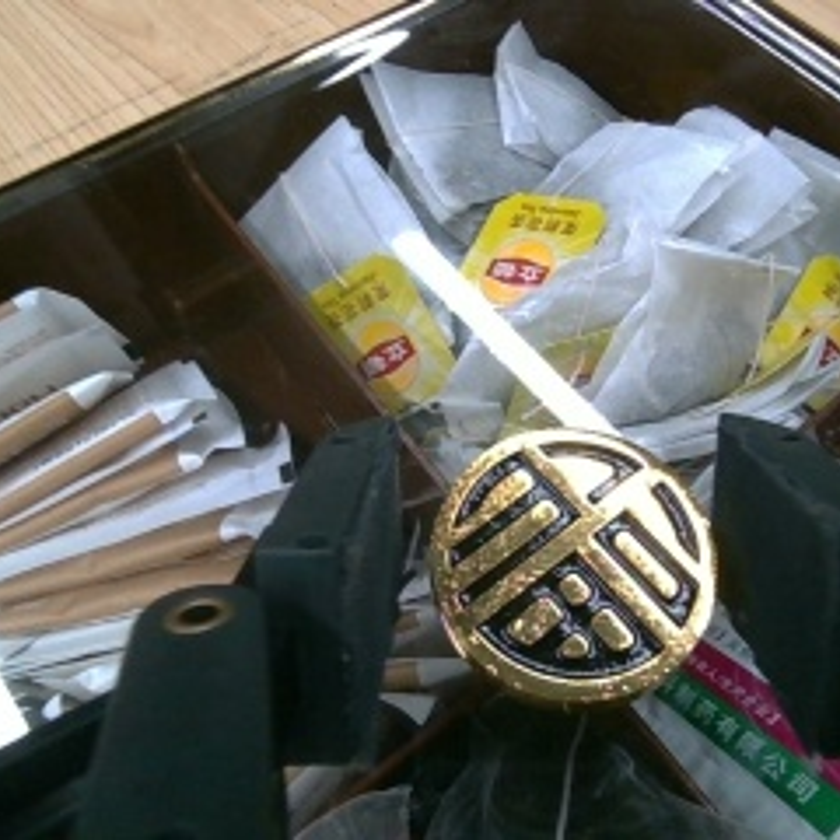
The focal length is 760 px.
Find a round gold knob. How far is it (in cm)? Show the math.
Location: (568, 568)
Edges: (432, 567), (712, 567)
Size in the image = 712 - 432 = 280 px
Actual size ~ 2.9 cm
Depth = focal length * actual size / size in the image = 760 * 2.9 / 280 = 7.9 cm
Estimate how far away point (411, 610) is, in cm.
10.0
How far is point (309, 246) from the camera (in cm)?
16.7
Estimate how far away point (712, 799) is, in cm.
11.3
